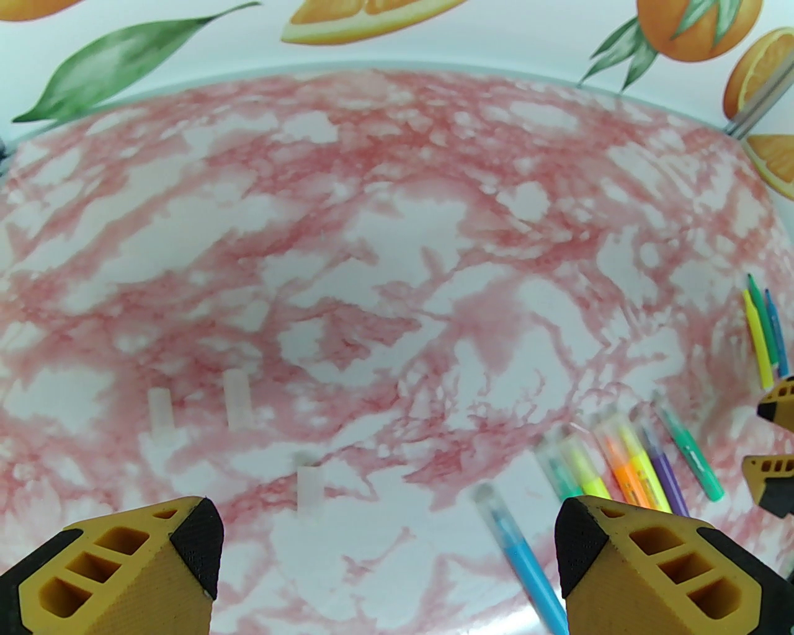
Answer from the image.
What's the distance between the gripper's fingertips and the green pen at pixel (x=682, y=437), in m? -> 0.308
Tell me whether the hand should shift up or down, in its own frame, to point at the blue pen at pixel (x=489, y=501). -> down
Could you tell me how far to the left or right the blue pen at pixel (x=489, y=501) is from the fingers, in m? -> 0.074 to the right
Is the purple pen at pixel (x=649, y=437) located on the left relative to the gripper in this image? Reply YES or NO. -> NO
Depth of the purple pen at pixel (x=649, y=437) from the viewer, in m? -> 0.266
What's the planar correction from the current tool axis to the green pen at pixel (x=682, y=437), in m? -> 0.254 to the right / 0.125 down
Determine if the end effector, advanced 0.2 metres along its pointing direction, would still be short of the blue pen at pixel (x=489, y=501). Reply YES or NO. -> NO
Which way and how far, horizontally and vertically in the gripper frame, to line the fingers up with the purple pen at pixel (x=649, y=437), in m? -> 0.214 to the right / 0.120 down
